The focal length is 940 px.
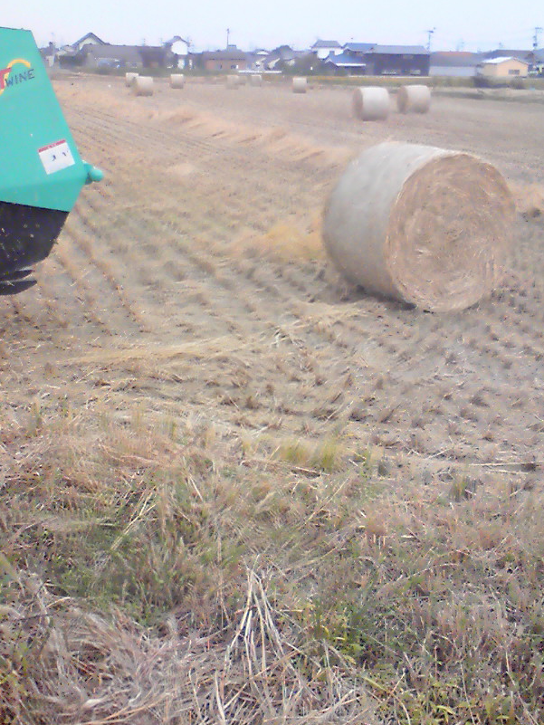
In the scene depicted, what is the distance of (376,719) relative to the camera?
289cm

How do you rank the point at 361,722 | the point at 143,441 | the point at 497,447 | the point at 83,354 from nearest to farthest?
the point at 361,722 → the point at 143,441 → the point at 497,447 → the point at 83,354

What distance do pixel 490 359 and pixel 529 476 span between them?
6.66 ft

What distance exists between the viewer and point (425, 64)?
33.3 m

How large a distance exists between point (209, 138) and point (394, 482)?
58.2 feet

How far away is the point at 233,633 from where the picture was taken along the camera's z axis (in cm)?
307

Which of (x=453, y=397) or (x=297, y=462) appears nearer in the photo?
(x=297, y=462)

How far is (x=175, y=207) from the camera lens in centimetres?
1182

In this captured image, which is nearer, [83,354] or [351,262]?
[83,354]

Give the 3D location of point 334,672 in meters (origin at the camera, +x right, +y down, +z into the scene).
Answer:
(0.20, 0.98, 2.99)

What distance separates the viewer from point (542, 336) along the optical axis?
6.95 meters

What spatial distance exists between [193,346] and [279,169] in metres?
9.97

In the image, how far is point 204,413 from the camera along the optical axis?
5.08m

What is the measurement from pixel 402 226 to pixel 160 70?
2993 centimetres

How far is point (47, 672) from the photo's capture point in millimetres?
2858

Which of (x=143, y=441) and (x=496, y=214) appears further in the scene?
(x=496, y=214)

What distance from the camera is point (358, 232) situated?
773 centimetres

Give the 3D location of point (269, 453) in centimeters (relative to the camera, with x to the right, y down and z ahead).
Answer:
(-1, 43, 440)

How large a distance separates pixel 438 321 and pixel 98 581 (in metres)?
4.72

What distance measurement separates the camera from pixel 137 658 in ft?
9.61

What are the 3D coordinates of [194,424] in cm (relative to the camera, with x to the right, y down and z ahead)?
(-39, 31, 470)

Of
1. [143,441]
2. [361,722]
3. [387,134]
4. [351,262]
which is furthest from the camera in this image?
[387,134]

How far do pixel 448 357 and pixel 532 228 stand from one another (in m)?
4.91
